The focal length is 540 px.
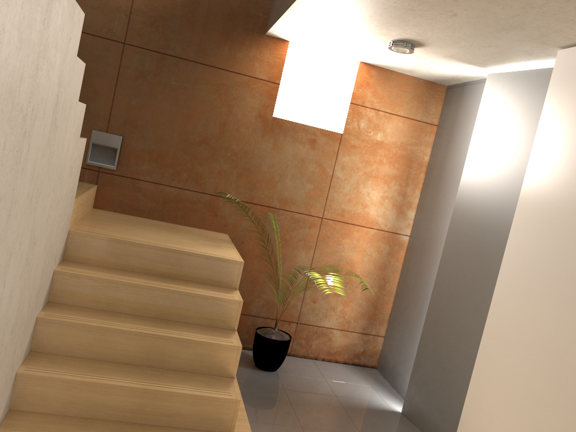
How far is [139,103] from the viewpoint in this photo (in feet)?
13.2

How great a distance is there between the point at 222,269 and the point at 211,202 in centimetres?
104

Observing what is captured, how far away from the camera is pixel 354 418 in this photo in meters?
3.67

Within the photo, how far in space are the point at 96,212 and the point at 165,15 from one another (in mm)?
1553

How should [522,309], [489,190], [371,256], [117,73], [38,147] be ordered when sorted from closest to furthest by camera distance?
[38,147], [522,309], [489,190], [117,73], [371,256]

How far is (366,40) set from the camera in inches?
145

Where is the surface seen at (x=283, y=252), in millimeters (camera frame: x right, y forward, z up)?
(-40, 4439, -302)

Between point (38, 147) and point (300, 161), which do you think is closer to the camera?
point (38, 147)

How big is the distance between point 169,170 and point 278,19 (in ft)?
4.58

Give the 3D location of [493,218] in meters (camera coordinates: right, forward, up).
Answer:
(1.32, 3.46, -0.02)

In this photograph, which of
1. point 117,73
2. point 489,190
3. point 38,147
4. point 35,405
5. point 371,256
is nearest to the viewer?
point 38,147

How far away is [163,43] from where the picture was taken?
4.01 m

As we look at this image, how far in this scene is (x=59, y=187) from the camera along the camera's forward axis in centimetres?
252

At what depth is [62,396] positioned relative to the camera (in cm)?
248

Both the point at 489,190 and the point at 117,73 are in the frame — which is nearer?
the point at 489,190

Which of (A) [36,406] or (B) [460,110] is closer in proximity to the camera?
(A) [36,406]

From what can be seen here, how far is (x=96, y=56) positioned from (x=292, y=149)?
163 centimetres

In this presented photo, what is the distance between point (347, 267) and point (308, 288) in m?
0.38

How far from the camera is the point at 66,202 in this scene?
2.83 metres

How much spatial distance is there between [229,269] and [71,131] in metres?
1.28

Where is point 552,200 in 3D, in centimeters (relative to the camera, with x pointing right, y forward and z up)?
(135, 276, 8)

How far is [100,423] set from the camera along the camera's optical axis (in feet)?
8.20

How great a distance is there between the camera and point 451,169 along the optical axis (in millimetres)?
4209
